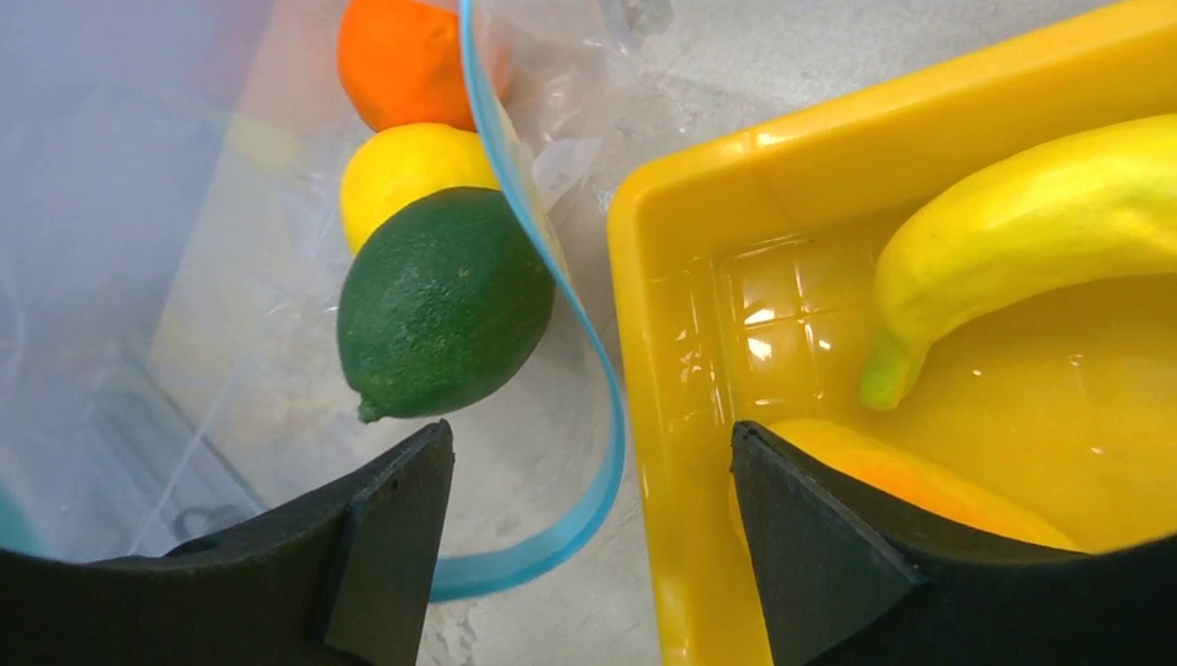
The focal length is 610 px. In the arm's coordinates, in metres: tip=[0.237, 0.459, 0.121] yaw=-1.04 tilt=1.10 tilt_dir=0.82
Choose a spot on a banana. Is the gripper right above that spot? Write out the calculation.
Banana: pixel (1056, 221)
Going straight down, the gripper lands at: (653, 451)
Error right in the picture ≈ 0.103 m
Error up in the picture ≈ 0.047 m
Picture right, in the arm's axes = (cos(yaw), sin(yaw)) = (cos(-1.04), sin(-1.04)) = (0.506, -0.862)
Picture up, in the arm's axes = (-sin(yaw), cos(yaw)) = (0.862, 0.506)
Move = error right × picture right + error up × picture up = 0.103 × (0.506, -0.862) + 0.047 × (0.862, 0.506) = (0.093, -0.065) m
Target = tip + move = (0.237, 0.459) + (0.093, -0.065) = (0.330, 0.394) m
Length of the move = √(0.093² + (-0.065)²) = 0.113 m
Lined up (within 0.02 m)? 0.113 ≥ 0.02, so no
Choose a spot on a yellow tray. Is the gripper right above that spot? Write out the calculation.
Yellow tray: pixel (754, 221)
Going straight down, the gripper lands at: (653, 451)
Error right in the picture ≈ 0.026 m
Error up in the picture ≈ 0.080 m
Picture right, in the arm's axes = (cos(yaw), sin(yaw)) = (cos(-1.04), sin(-1.04)) = (0.506, -0.862)
Picture up, in the arm's axes = (-sin(yaw), cos(yaw)) = (0.862, 0.506)
Move = error right × picture right + error up × picture up = 0.026 × (0.506, -0.862) + 0.080 × (0.862, 0.506) = (0.082, 0.018) m
Target = tip + move = (0.237, 0.459) + (0.082, 0.018) = (0.319, 0.477) m
Length of the move = √(0.082² + 0.018²) = 0.084 m
Lined up (within 0.02 m)? 0.084 ≥ 0.02, so no
